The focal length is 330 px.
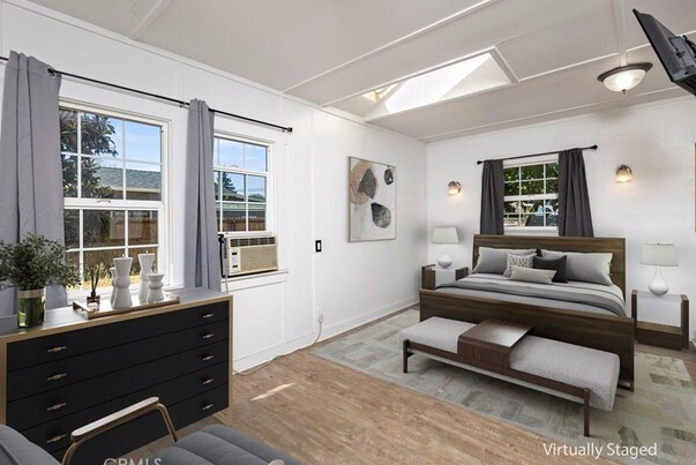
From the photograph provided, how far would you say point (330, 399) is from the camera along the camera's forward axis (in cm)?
256

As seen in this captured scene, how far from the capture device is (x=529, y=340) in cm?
272

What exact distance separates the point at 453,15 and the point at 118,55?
233 centimetres

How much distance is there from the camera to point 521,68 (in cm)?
288

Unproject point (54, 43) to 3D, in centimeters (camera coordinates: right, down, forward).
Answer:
(-187, -121, 207)

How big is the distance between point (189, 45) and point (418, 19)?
1.70 metres

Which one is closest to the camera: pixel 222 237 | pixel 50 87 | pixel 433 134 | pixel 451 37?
pixel 50 87

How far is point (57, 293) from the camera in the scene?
2.04 meters

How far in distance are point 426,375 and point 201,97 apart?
3105mm

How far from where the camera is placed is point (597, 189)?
4.30 m

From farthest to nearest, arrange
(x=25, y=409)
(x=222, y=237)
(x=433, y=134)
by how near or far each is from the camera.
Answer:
(x=433, y=134) → (x=222, y=237) → (x=25, y=409)

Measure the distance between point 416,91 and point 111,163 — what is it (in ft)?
10.4

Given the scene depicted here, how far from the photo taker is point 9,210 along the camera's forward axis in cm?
183

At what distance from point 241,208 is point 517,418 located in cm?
282

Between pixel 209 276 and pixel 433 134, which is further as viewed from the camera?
pixel 433 134

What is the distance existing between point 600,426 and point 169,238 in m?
3.36

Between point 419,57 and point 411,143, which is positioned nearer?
point 419,57

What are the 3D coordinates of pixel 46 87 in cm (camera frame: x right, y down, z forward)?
(-184, -89, 199)

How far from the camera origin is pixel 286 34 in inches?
92.5

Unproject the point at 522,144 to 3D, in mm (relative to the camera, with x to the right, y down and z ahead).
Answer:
(2520, -1273, 4830)

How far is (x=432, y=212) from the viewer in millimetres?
5736

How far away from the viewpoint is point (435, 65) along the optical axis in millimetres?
2806

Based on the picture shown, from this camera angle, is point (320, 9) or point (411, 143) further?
point (411, 143)
